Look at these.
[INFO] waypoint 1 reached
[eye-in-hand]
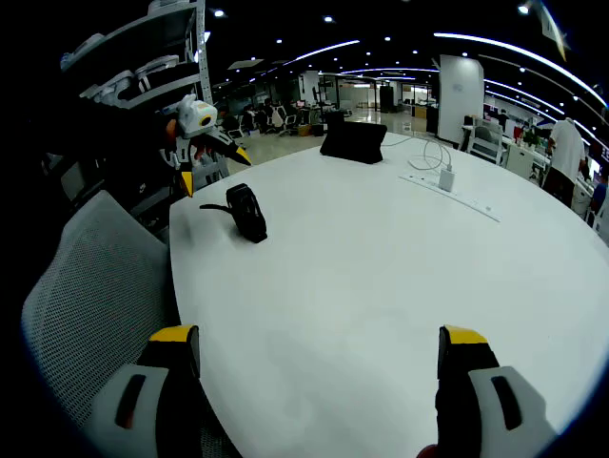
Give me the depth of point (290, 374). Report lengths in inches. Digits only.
6.7

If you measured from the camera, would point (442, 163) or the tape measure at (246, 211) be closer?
tape measure at (246, 211)

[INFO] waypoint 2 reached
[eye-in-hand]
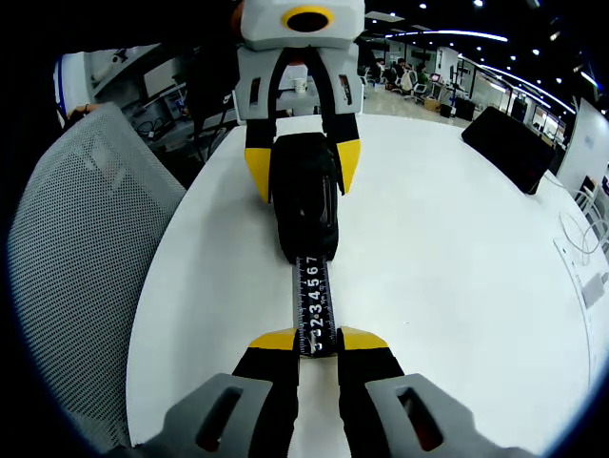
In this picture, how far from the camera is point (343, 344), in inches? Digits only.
3.2

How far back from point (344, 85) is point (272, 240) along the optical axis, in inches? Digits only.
2.3

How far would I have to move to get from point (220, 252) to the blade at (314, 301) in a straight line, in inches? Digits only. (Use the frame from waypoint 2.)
4.0

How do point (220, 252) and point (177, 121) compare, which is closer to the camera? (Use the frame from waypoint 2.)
point (220, 252)

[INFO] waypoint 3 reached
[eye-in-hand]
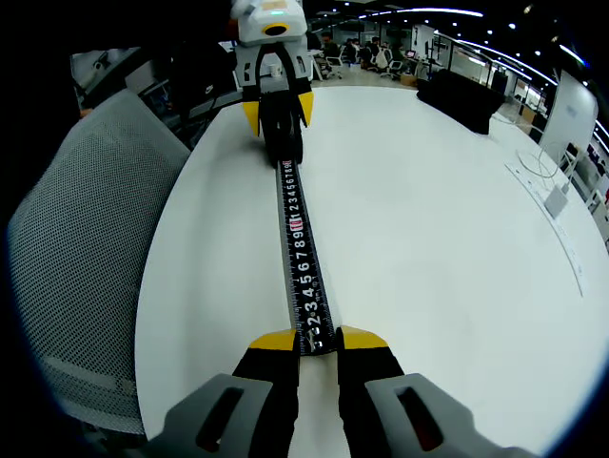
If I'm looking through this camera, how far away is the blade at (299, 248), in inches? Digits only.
6.1

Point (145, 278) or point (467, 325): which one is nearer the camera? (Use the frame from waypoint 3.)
point (467, 325)

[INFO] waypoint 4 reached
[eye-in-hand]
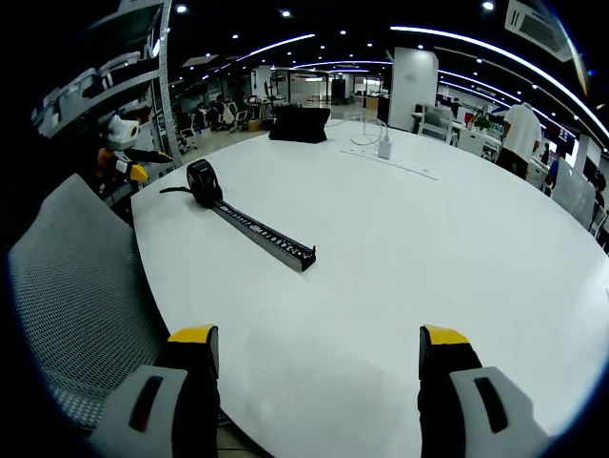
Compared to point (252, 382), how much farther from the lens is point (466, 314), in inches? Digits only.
1.4

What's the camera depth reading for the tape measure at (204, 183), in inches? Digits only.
13.0

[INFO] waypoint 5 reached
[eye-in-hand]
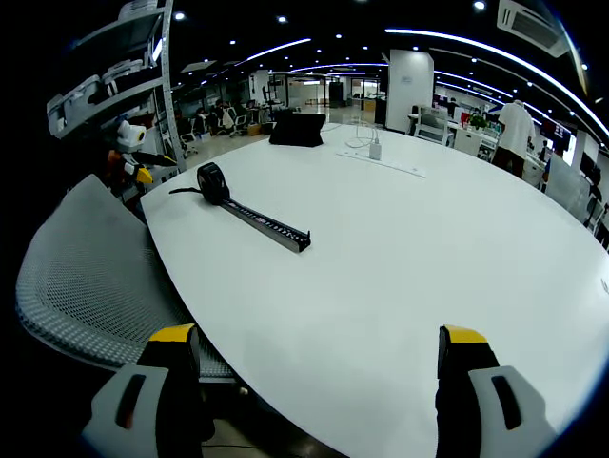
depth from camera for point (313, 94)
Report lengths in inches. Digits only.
204.4

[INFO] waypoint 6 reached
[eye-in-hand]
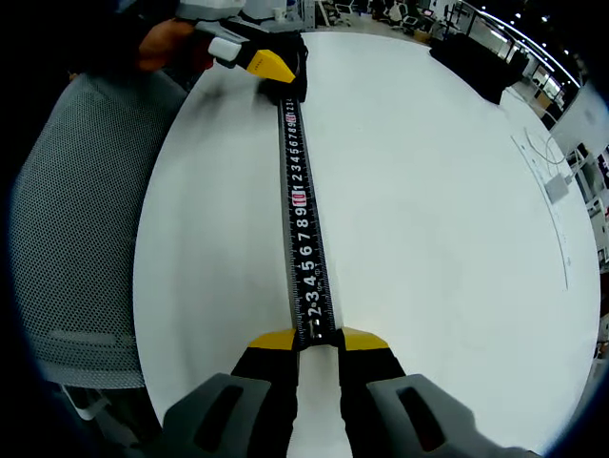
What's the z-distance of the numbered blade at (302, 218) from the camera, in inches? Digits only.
5.4

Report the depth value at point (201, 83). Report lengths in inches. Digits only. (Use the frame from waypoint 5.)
171.4

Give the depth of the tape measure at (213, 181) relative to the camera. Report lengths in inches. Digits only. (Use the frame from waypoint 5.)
15.0

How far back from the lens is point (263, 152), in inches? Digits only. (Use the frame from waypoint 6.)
7.0

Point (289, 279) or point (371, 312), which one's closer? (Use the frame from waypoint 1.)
point (371, 312)

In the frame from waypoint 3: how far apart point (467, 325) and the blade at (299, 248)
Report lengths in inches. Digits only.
5.9

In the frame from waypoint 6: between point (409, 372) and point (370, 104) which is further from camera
point (370, 104)

